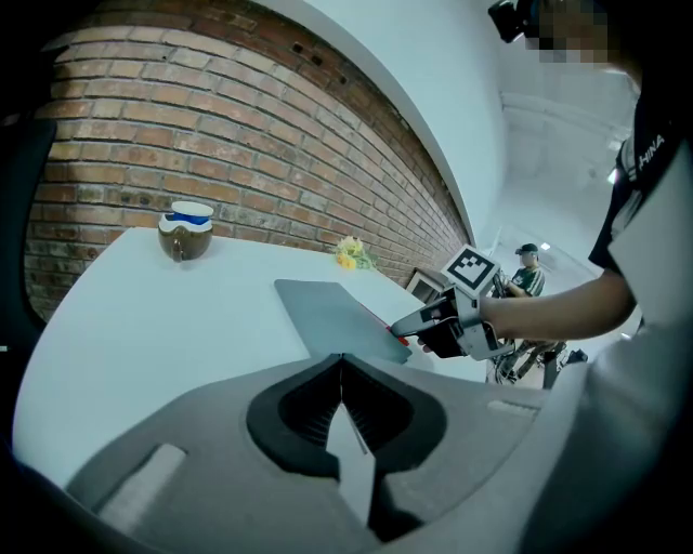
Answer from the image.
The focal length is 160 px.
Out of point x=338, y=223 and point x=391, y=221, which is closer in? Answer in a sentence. Of point x=338, y=223 and point x=391, y=221, the shallower in depth is point x=338, y=223.
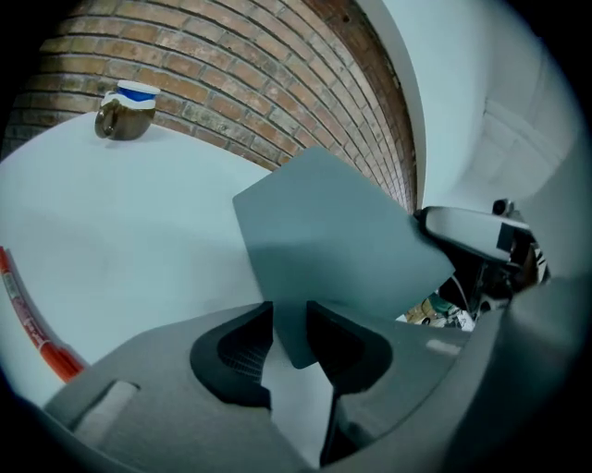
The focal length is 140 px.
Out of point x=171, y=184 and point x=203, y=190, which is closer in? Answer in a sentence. Of point x=171, y=184 and point x=203, y=190, the shallower in depth is point x=171, y=184.
